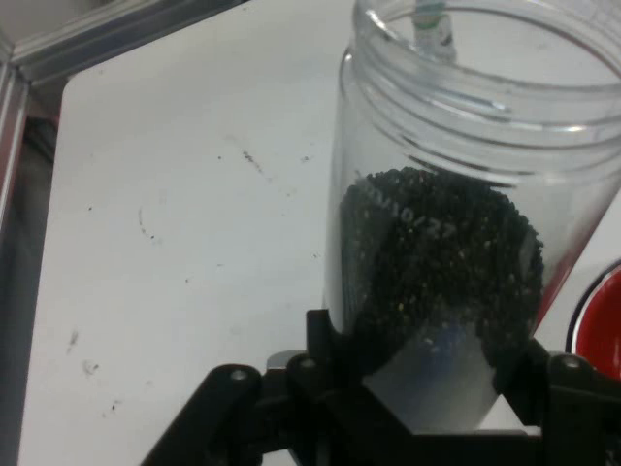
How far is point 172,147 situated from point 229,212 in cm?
12.9

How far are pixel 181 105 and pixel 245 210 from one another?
0.632ft

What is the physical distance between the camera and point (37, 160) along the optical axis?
1.050m

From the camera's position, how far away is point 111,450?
0.413m

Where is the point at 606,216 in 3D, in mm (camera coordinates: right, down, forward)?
(199, -11, 398)

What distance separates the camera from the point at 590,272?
0.379m

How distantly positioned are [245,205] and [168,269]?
86 mm

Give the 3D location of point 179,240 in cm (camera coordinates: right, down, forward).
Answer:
(-11.5, 0.6, 51.6)

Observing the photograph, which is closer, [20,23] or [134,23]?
[134,23]

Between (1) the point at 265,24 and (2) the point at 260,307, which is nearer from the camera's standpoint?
(2) the point at 260,307

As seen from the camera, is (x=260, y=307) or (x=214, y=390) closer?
(x=214, y=390)

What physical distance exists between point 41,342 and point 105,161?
20.9 centimetres

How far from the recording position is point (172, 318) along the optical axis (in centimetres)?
46.6

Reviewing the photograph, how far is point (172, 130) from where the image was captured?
0.618m

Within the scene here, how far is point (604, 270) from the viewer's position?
0.376 meters

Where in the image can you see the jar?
(456,243)

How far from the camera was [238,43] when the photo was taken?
67.9cm

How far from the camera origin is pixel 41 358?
48.4cm
